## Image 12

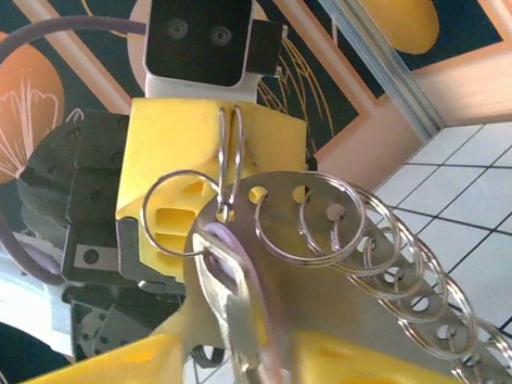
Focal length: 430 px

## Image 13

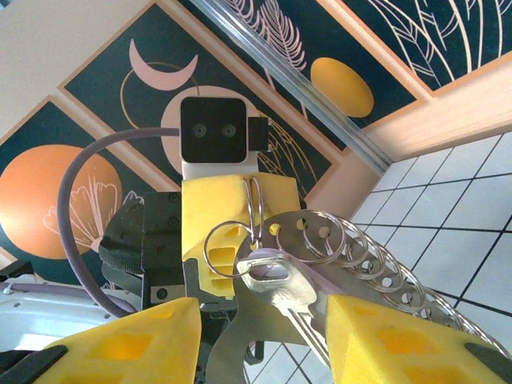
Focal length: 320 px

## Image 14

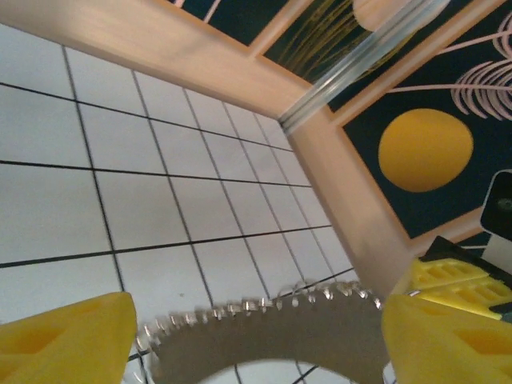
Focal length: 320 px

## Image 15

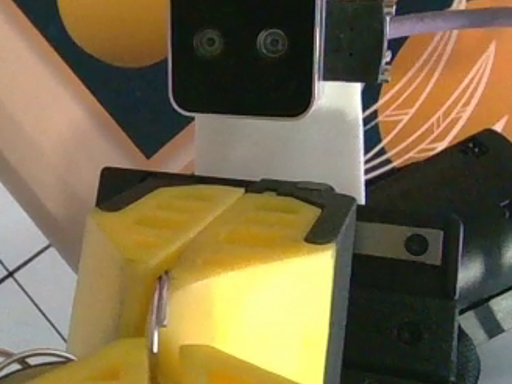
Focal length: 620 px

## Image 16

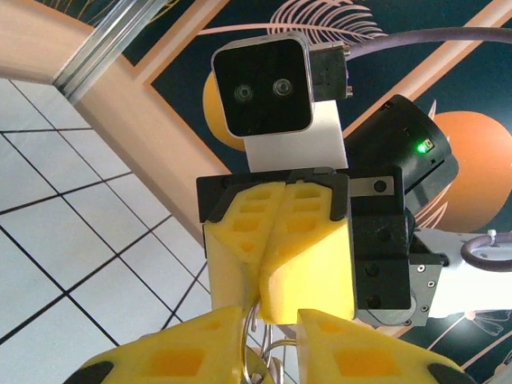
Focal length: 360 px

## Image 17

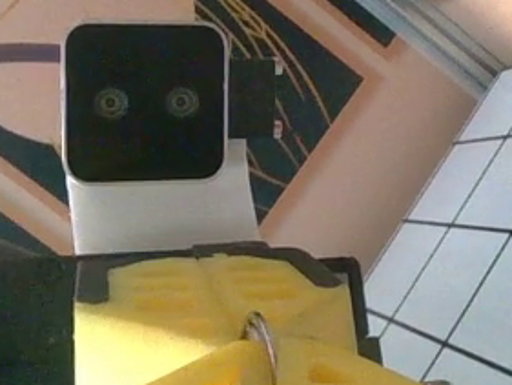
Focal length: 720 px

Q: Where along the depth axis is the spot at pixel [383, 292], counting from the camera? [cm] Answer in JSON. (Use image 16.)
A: {"value_cm": 16.4}
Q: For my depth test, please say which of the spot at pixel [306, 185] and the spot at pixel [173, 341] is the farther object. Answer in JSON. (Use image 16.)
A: {"value": "spot at pixel [306, 185]"}
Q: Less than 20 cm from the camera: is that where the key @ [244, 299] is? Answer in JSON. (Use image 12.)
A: {"value": true}
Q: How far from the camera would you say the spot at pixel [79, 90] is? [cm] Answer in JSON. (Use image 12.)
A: {"value_cm": 71.1}
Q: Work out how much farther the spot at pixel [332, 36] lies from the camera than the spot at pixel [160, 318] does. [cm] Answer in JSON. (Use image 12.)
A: {"value_cm": 54.8}
